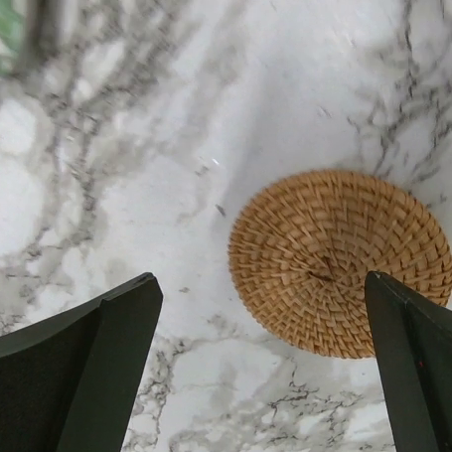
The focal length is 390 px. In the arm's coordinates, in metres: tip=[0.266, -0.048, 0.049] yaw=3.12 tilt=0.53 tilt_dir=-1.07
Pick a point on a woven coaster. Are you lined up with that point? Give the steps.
Woven coaster: pixel (307, 241)
Going straight down, the gripper lands at: (280, 251)
Gap right in the picture ≈ 0.012 m
Gap up in the picture ≈ 0.005 m
Picture right, in the arm's axes = (cos(yaw), sin(yaw)) = (cos(3.12), sin(3.12)) = (-1.000, 0.022)
Picture up, in the arm's axes = (-sin(yaw), cos(yaw)) = (-0.022, -1.000)
Move = gap right · picture right + gap up · picture up = 0.012 · (-1.000, 0.022) + 0.005 · (-0.022, -1.000) = (-0.012, -0.005) m
New position = tip + move = (0.266, -0.048) + (-0.012, -0.005) = (0.254, -0.053) m
Length of the move = √((-0.012)² + (-0.005)²) = 0.013 m
Lined up (within 0.02 m)? 0.013 < 0.02, so yes
